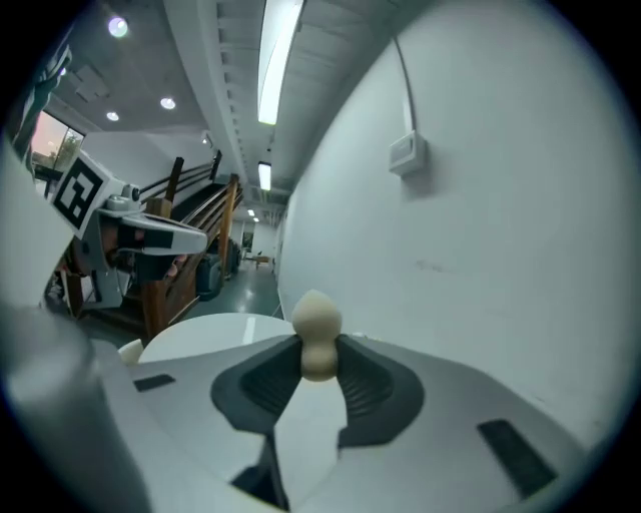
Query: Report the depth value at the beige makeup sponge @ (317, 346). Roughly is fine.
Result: about 0.1 meters
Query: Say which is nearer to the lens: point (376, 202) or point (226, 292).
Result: point (376, 202)
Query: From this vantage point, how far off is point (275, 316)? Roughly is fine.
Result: about 2.2 meters
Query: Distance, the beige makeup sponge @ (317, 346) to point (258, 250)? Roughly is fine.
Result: about 5.0 meters
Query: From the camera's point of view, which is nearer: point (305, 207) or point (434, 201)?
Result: point (434, 201)
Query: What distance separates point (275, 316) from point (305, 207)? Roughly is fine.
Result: about 1.6 meters
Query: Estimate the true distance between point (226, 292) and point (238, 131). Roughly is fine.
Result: about 2.8 meters
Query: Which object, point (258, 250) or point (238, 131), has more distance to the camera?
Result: point (258, 250)
